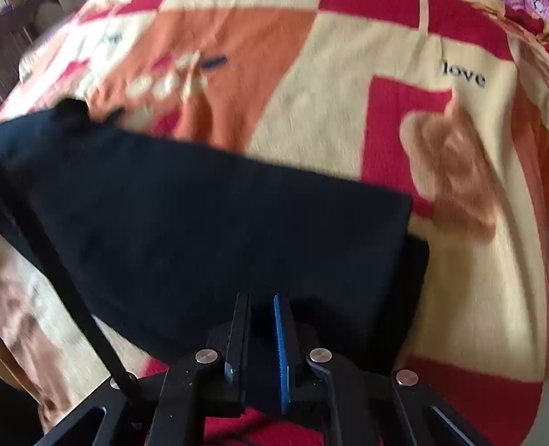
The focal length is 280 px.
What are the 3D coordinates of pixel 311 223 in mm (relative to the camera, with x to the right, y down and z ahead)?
(18, 0, 135)

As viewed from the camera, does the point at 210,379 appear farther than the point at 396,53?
No

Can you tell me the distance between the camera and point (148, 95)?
24.1 centimetres

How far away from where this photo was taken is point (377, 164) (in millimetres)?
176

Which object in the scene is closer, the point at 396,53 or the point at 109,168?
the point at 109,168

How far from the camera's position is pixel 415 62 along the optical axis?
233 millimetres

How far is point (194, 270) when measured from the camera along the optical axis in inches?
5.16

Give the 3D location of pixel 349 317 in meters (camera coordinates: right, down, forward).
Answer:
(0.032, 0.040, 0.111)

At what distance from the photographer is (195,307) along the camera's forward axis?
122mm

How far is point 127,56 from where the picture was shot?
293 millimetres

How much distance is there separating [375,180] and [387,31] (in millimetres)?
217

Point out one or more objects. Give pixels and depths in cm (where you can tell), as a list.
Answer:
- pants (189, 228): 14.2 cm
- black cable (32, 228)

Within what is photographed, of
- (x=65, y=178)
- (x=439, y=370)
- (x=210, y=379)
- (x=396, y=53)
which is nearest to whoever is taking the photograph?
(x=210, y=379)

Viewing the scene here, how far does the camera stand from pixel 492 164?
0.164 metres

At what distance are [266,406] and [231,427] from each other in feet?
0.087

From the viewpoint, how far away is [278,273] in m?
0.125

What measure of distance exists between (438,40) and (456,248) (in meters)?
0.256

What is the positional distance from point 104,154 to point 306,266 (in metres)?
0.170
